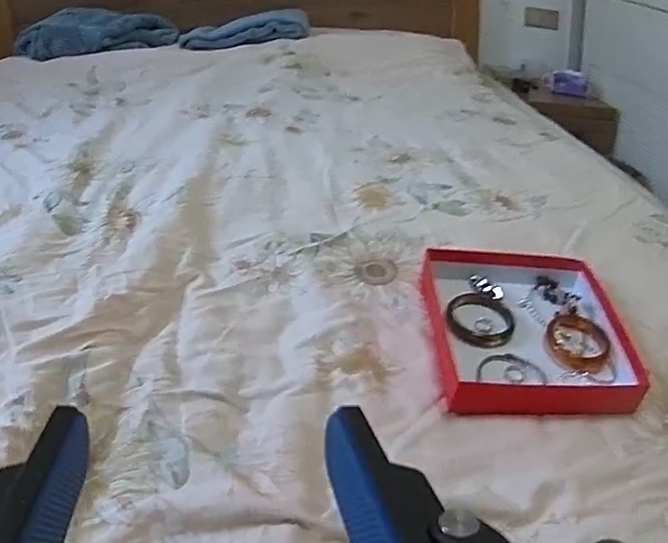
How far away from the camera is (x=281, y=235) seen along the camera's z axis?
69.4cm

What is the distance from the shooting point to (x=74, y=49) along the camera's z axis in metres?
1.413

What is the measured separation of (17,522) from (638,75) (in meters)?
2.172

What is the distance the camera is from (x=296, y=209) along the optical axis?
2.499 ft

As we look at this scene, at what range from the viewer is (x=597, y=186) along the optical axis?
2.935 ft

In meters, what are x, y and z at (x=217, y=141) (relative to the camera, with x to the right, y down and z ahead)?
(-0.207, -0.237, 0.969)

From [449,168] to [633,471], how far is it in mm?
622

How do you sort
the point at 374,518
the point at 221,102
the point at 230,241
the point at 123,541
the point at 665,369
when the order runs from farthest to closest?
the point at 221,102
the point at 230,241
the point at 665,369
the point at 123,541
the point at 374,518

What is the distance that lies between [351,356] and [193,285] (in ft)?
0.655

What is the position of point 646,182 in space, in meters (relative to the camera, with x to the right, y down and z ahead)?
(1.164, -0.310, 1.772)

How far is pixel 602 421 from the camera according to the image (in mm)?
460

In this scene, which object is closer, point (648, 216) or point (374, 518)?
point (374, 518)

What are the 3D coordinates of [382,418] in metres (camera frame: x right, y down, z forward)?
(0.044, 0.123, 0.456)

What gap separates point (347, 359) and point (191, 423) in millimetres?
157

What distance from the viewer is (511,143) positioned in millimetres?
1077

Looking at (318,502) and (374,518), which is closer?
(374,518)

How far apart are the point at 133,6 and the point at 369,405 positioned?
178.8cm

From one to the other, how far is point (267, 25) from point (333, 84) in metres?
0.336

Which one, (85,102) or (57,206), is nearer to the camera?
(57,206)

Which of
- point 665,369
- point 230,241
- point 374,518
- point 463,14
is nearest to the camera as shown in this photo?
point 374,518

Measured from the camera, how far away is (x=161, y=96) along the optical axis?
1209 mm

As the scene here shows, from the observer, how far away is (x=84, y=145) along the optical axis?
966 mm

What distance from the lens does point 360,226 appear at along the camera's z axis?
2.365ft
